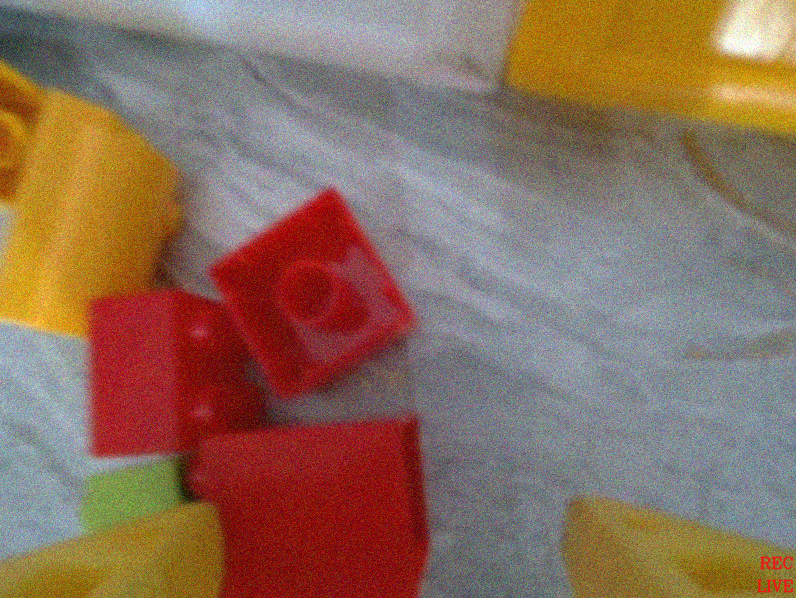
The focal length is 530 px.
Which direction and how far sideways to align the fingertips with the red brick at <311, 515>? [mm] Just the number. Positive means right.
-14
